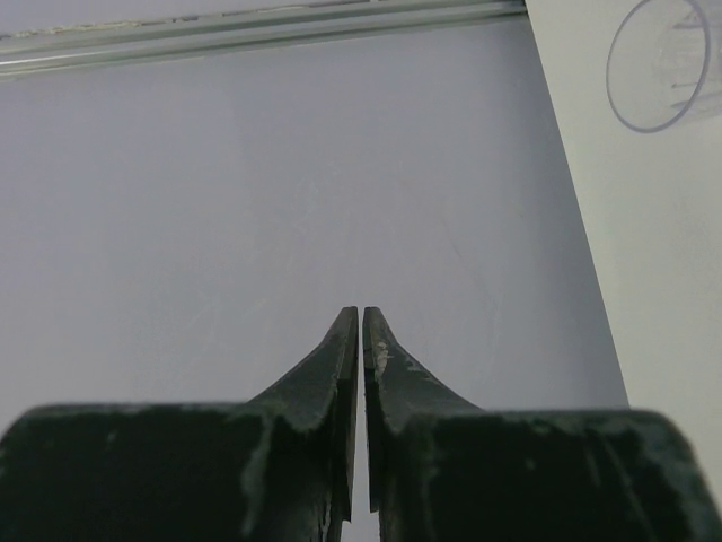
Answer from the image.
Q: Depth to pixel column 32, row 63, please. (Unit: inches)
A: 20.1
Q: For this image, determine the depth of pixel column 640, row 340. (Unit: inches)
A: 18.4
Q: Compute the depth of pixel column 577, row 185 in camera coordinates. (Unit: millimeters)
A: 523
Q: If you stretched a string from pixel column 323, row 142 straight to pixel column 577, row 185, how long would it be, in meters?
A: 0.314
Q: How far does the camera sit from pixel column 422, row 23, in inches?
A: 22.7
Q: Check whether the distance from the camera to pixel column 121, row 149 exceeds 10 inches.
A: yes
